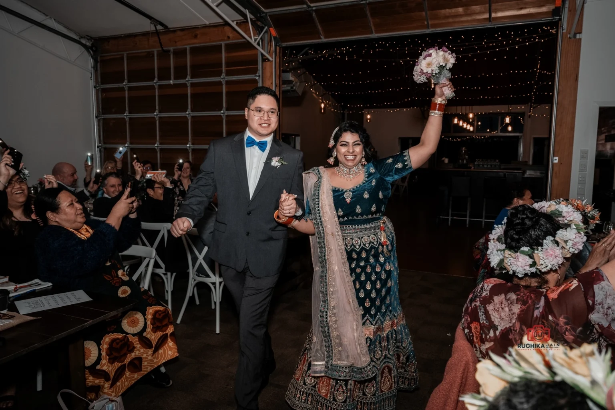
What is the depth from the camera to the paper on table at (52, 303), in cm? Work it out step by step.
Opposite edges: (17, 308), (87, 295)
Physical span across the line of sight ≈ 32.2 cm
Span in the image = sqrt((87 - 17)^2 + (308 - 295)^2) = 71 px
Focal length ≈ 420 px
Depth = focal length * physical span / span in the image = 420 * 32.2 / 71 = 190.5 cm
